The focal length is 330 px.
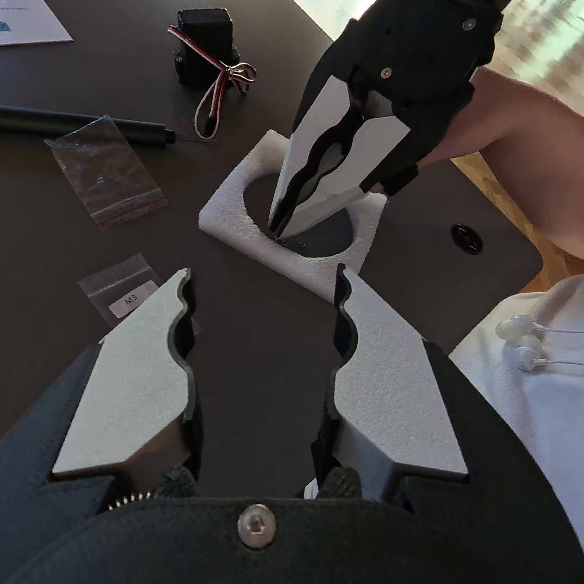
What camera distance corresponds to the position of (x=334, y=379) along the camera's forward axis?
8.1 cm

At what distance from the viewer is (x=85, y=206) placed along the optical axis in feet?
0.665

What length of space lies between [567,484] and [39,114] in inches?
13.85

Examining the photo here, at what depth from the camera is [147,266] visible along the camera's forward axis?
200 mm

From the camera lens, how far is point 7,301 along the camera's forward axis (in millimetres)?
162

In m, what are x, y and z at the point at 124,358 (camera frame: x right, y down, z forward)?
(-0.045, 0.018, 0.083)

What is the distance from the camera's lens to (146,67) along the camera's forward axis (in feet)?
0.932

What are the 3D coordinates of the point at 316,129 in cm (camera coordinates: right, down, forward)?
(1.3, -10.4, 21.3)

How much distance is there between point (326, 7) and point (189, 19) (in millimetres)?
3672

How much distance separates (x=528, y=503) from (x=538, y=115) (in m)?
0.259

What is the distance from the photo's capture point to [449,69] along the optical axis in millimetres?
184

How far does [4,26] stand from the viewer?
0.250m

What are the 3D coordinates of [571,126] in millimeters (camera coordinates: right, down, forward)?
(183, -110, 236)

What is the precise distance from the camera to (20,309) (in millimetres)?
163

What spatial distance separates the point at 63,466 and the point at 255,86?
357 mm

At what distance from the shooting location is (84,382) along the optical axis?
0.075 meters
